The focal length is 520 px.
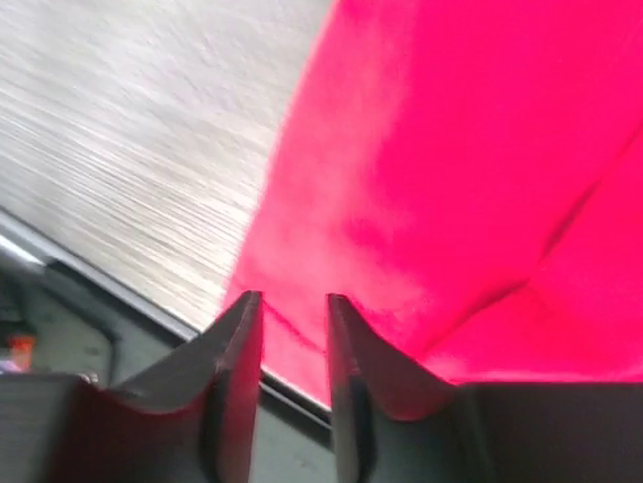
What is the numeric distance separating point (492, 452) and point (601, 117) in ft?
0.455

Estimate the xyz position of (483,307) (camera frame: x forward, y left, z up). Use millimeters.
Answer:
(181, -56, -23)

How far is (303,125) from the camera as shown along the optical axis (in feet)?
0.623

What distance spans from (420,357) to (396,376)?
0.367ft

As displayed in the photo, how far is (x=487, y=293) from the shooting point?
0.576 feet

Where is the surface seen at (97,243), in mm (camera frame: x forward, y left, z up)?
(261, 116, -1)

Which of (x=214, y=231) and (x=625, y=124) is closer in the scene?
(x=625, y=124)

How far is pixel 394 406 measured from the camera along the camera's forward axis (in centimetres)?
6.8

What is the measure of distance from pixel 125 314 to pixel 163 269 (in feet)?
0.130

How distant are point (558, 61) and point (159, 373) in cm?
13.3

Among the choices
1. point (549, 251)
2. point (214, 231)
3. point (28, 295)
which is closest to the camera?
point (549, 251)

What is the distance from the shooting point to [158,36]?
0.206 meters

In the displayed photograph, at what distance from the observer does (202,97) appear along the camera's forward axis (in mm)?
205

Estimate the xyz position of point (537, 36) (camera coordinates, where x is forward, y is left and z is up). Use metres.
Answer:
(0.146, -0.061, 0.058)

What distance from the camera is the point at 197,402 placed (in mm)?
69

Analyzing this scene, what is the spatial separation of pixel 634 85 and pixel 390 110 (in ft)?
0.227

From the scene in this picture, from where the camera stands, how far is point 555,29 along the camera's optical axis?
0.473ft

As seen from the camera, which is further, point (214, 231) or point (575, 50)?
point (214, 231)

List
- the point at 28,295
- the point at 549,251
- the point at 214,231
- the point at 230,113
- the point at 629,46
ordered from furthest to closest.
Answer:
1. the point at 28,295
2. the point at 214,231
3. the point at 230,113
4. the point at 549,251
5. the point at 629,46

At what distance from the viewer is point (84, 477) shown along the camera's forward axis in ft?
0.128

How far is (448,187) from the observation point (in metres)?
0.170

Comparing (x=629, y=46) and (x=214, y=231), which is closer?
(x=629, y=46)

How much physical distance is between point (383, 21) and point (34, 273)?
0.774 feet
